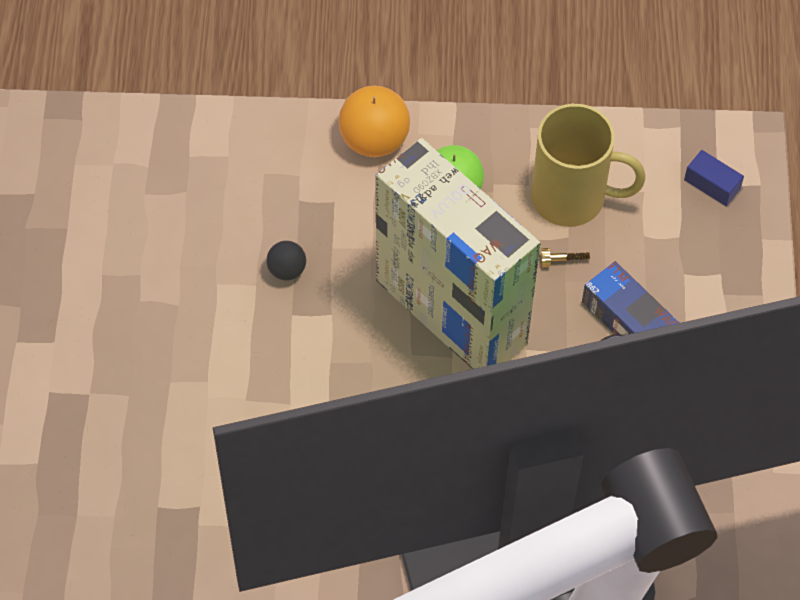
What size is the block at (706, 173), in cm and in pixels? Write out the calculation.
Actual size ≈ 5.6 cm
Edge pixels: (690, 163), (737, 192)
Size in the image = √((737 - 690)² + (192 - 163)²) = 55 px
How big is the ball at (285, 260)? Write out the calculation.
Actual size ≈ 3.9 cm
Edge pixels: (266, 260), (305, 260)
Size in the image = 305 - 266 = 39 px
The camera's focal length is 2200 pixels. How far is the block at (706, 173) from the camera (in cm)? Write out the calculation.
Distance from the camera = focal length × actual size / size in the image = 2200 × 5.6 / 55 = 224.0 cm
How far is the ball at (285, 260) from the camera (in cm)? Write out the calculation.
Distance from the camera = focal length × actual size / size in the image = 2200 × 3.9 / 39 = 220.0 cm
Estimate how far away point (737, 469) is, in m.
1.992
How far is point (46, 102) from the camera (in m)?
2.296
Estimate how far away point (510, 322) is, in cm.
207.8
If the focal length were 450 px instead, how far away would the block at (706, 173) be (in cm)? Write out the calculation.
Distance from the camera = focal length × actual size / size in the image = 450 × 5.6 / 55 = 45.8 cm
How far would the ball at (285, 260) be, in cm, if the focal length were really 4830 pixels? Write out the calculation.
Distance from the camera = focal length × actual size / size in the image = 4830 × 3.9 / 39 = 483.0 cm
